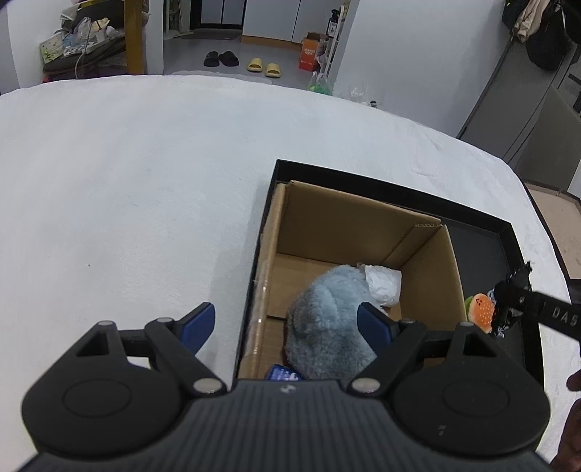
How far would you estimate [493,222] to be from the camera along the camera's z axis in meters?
0.348

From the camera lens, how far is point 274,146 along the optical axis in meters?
0.391

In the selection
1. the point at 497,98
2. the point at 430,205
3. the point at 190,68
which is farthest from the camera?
the point at 190,68

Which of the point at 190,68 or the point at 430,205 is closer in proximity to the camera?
the point at 430,205

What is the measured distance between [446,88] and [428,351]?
1.664 metres

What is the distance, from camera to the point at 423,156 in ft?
1.540

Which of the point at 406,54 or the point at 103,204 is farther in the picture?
the point at 406,54

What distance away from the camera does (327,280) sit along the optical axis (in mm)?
194

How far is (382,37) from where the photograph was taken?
102.0 centimetres

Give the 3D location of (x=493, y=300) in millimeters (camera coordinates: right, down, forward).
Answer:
(266, 77, 270)

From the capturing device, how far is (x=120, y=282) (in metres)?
0.229

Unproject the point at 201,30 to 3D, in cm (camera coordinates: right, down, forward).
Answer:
(-94.3, -230.0, 219.3)

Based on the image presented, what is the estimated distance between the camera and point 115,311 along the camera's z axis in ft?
0.694

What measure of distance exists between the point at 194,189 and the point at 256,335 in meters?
0.232

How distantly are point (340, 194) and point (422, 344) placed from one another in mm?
140

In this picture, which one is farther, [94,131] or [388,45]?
[388,45]

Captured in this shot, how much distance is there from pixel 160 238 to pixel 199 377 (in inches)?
9.33

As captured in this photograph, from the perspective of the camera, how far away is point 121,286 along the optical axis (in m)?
0.227

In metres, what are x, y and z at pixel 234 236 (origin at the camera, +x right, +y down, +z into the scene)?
(-0.056, -0.004, 0.284)

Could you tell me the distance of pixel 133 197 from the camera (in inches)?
11.49

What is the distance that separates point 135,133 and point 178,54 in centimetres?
199.0

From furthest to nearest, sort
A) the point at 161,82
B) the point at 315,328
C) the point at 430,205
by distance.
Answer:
the point at 161,82
the point at 430,205
the point at 315,328

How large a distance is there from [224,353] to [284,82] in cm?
168.8
